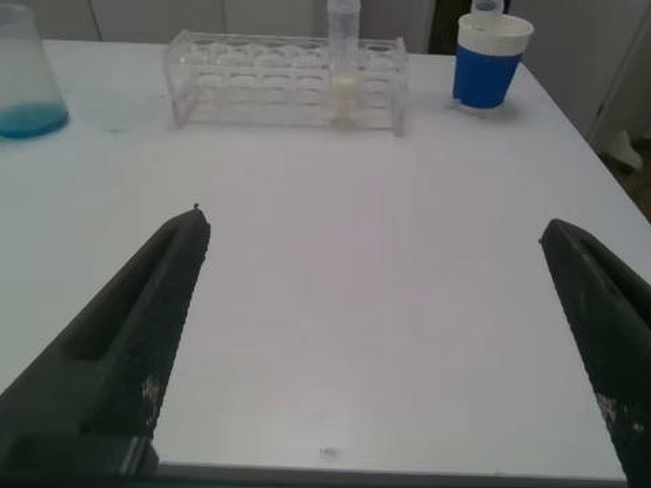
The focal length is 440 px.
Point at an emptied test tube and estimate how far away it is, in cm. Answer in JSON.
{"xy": [343, 31], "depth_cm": 41.6}
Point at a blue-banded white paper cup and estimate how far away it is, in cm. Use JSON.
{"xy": [491, 48], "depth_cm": 44.7}
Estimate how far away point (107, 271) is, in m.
0.307
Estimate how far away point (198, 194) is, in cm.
37.6
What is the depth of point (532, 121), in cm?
49.3
